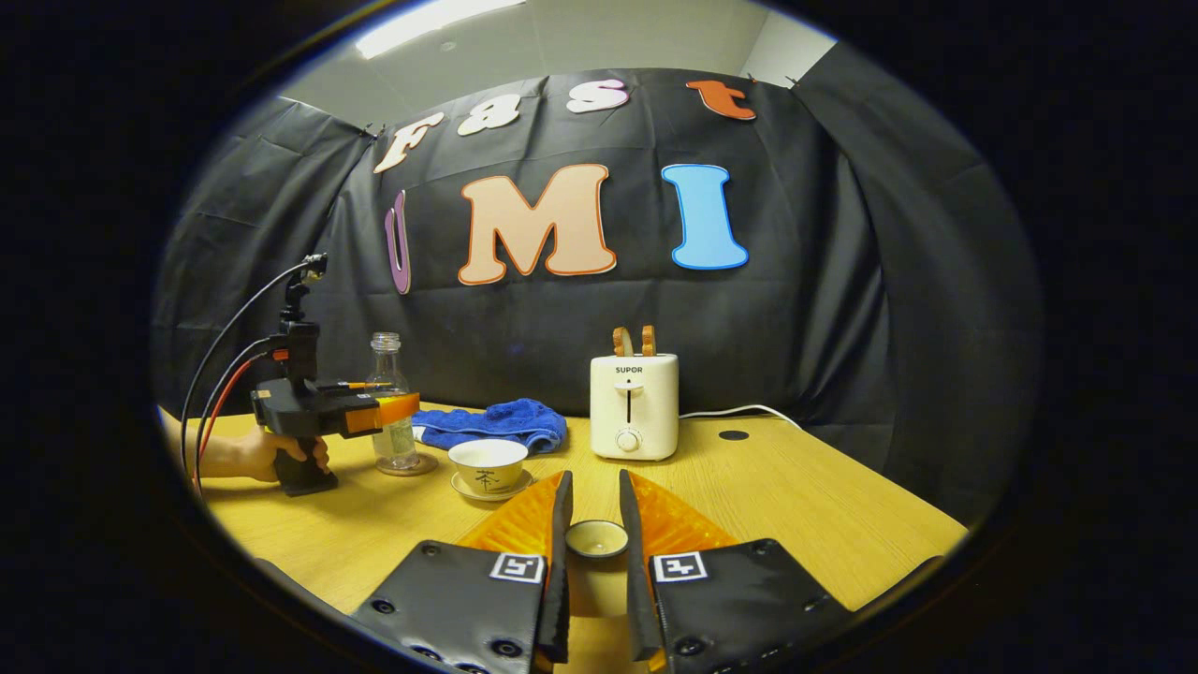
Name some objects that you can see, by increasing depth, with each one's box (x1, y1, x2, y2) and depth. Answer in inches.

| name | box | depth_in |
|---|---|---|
| white toaster | [590, 354, 679, 461] | 15.5 |
| blue towel | [412, 399, 566, 454] | 18.3 |
| colorful letter cutout | [662, 164, 749, 270] | 22.3 |
| colorful letter cutout | [459, 164, 617, 285] | 24.0 |
| colorful letter cutout | [385, 190, 412, 295] | 25.7 |

